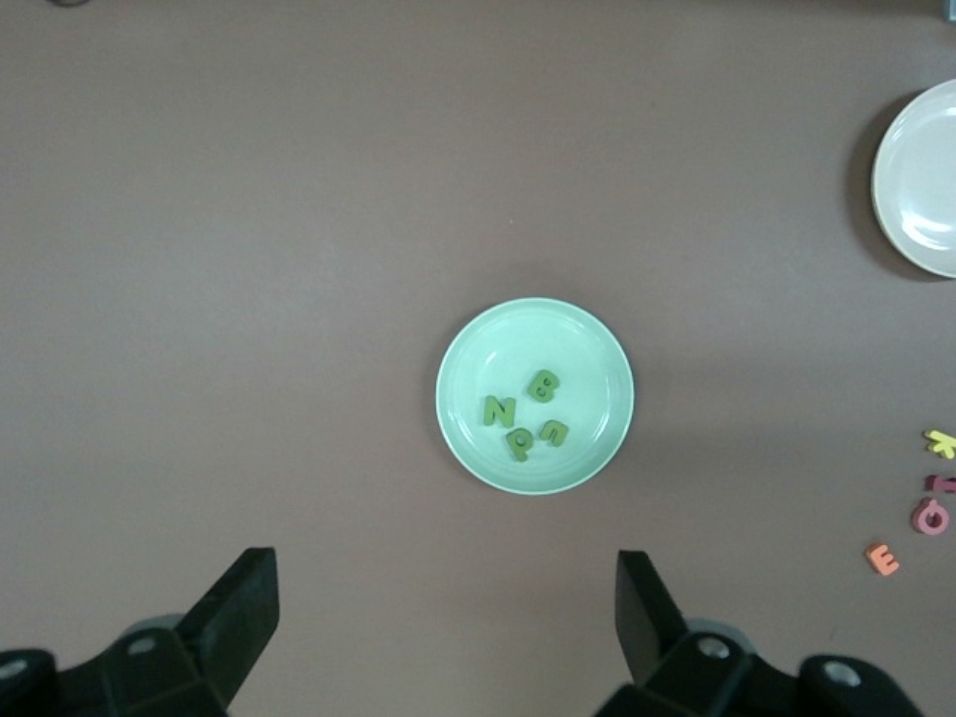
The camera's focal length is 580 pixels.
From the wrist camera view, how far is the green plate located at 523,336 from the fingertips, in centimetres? It's 44.8 centimetres.
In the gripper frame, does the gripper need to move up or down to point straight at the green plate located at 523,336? It's up in the gripper's frame.
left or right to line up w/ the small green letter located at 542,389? Right, no doubt.
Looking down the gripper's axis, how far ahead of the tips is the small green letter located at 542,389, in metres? 0.435 metres in the pointing direction.
